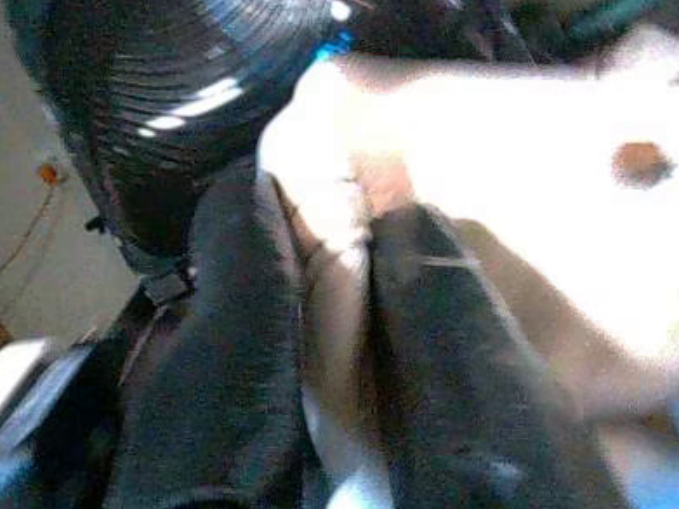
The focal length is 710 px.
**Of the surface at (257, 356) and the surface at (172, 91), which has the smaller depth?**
The surface at (257, 356)

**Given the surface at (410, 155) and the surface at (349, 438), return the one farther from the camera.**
The surface at (410, 155)

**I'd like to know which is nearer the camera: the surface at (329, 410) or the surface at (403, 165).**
The surface at (329, 410)

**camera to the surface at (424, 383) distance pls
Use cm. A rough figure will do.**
~7 centimeters

